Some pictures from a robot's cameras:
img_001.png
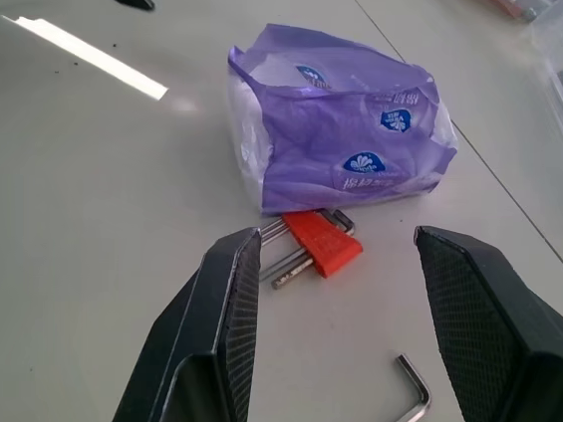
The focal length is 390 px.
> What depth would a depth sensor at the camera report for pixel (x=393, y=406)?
approx. 18.0 cm
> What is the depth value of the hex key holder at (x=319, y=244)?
approx. 22.4 cm
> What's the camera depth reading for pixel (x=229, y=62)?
approx. 22.7 cm
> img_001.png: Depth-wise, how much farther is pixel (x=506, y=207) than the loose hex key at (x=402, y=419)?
approx. 10.0 cm
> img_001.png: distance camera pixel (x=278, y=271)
approx. 21.7 cm
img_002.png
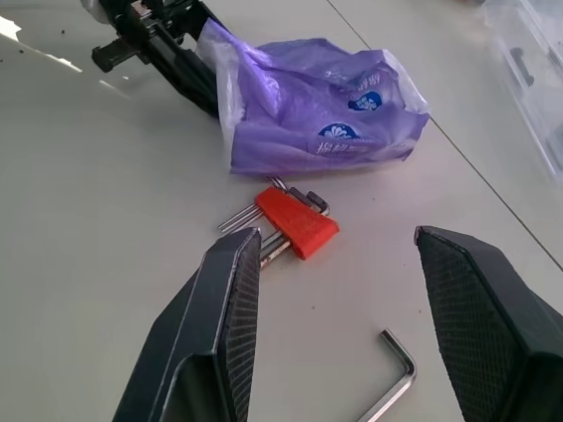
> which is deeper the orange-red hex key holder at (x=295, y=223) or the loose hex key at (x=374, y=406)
the orange-red hex key holder
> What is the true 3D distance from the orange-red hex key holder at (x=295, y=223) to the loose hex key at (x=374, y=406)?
approx. 10.1 cm
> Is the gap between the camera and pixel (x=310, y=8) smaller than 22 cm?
no
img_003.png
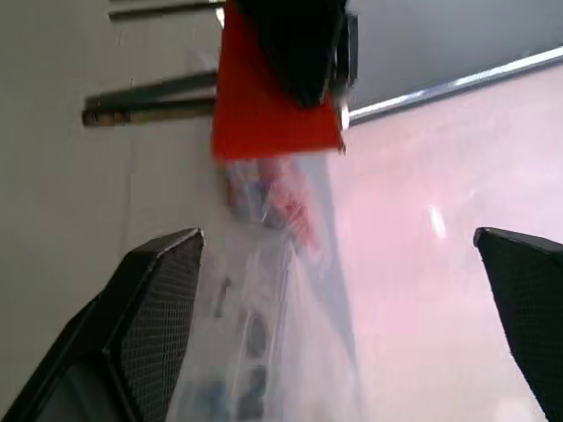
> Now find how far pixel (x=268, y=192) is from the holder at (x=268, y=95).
approx. 36.8 cm
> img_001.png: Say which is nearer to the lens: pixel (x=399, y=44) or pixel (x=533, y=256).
pixel (x=533, y=256)
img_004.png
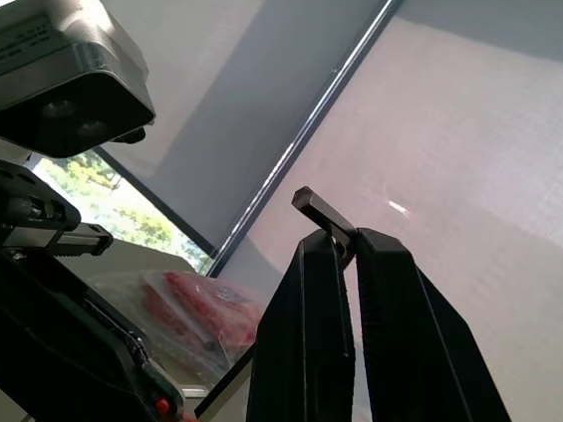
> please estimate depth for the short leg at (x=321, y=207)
approx. 10.6 cm
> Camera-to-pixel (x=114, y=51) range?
approx. 11.7 cm
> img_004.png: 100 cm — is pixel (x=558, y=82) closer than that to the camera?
yes
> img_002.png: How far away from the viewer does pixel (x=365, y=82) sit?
approx. 24.2 cm
